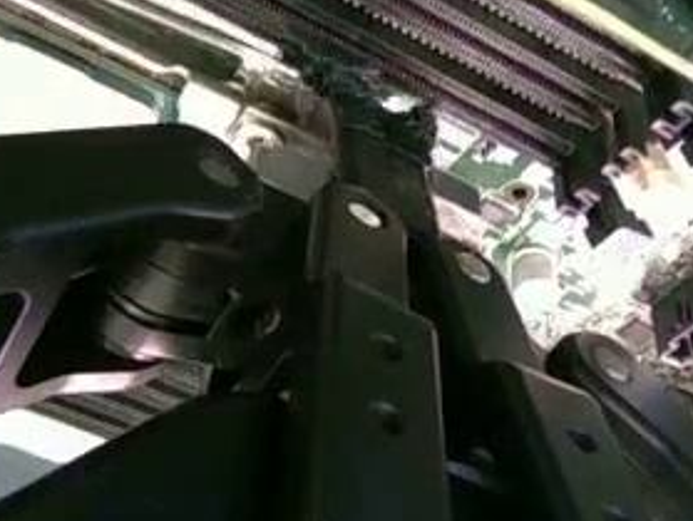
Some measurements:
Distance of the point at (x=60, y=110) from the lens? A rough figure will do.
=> 0.15 m
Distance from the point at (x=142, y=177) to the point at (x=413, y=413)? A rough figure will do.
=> 0.04 m
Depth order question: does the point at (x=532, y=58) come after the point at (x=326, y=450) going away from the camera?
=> yes
